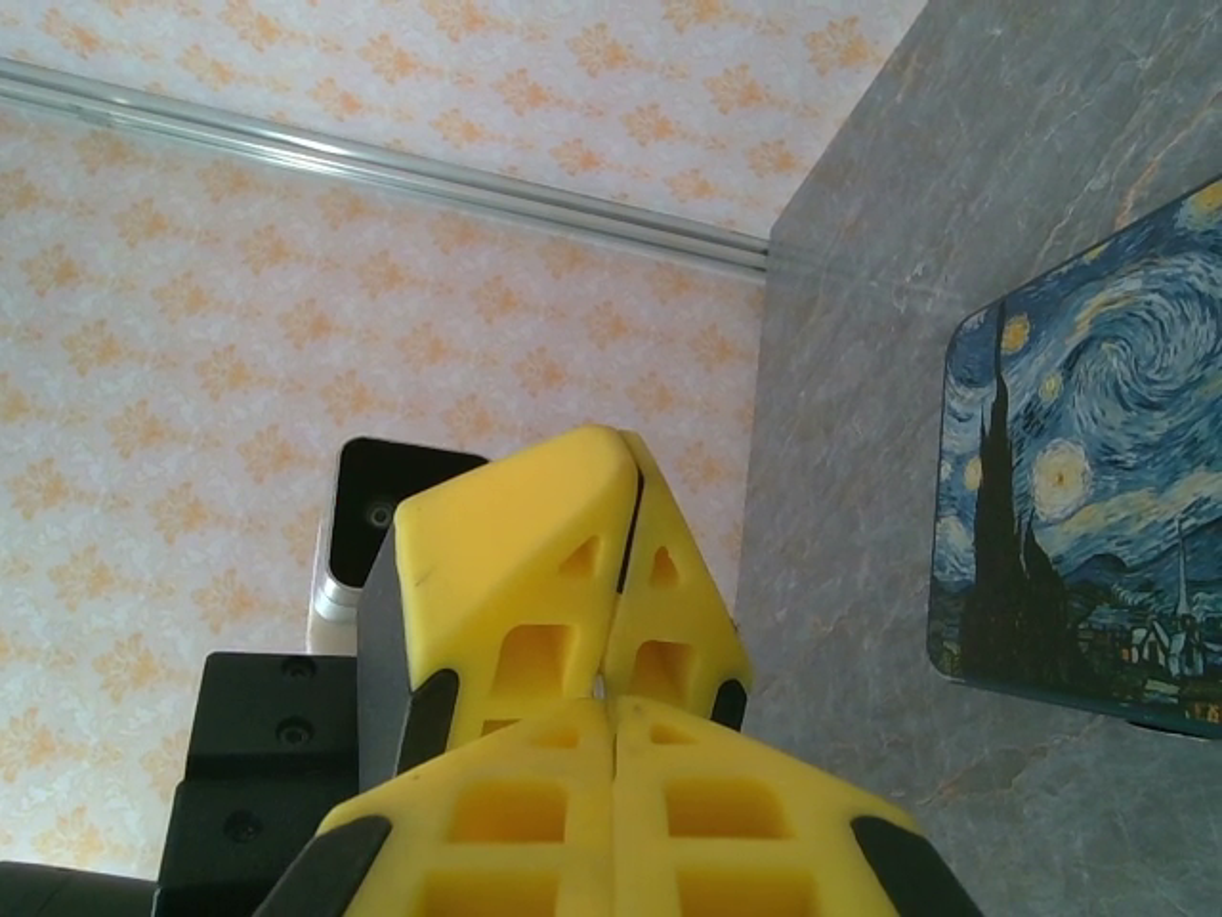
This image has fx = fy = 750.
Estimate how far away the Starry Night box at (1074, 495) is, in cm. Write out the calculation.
Actual span ≈ 12.6 cm
Edges: (1074, 258), (1074, 705)
Span in pixels = 705 - 258 = 447 px
Depth = focal length · actual span / span in pixels = 750 · 12.6 / 447 = 21.1 cm
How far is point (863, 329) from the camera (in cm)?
52.9
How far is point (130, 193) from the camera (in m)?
0.770
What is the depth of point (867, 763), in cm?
41.7
